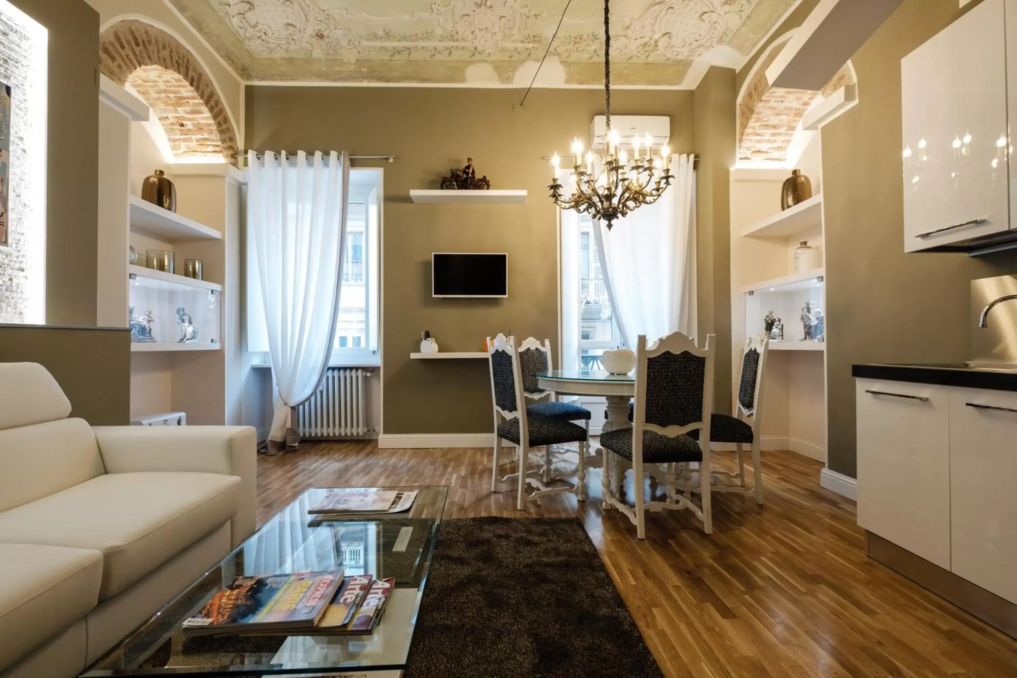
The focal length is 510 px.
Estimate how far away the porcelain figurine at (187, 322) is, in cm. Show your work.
Endpoints: (182, 307), (185, 342)
Real size ≈ 28.3 cm
Apparent size = √((185 - 182)² + (342 - 307)²) = 35 px
Distance = focal length × real size / apparent size = 510 × 28.3 / 35 = 412.4 cm
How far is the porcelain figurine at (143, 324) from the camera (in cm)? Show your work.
Endpoints: (132, 306), (132, 341)
Real size ≈ 24.9 cm
Apparent size = 341 - 306 = 35 px
Distance = focal length × real size / apparent size = 510 × 24.9 / 35 = 362.8 cm
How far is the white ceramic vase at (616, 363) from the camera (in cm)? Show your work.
Endpoints: (601, 361), (636, 361)
Real size ≈ 22.6 cm
Apparent size = 636 - 601 = 35 px
Distance = focal length × real size / apparent size = 510 × 22.6 / 35 = 329.3 cm
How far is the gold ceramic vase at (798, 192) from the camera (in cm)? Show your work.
Endpoints: (795, 169), (795, 205)
Real size ≈ 28.9 cm
Apparent size = 205 - 169 = 36 px
Distance = focal length × real size / apparent size = 510 × 28.9 / 36 = 409.4 cm
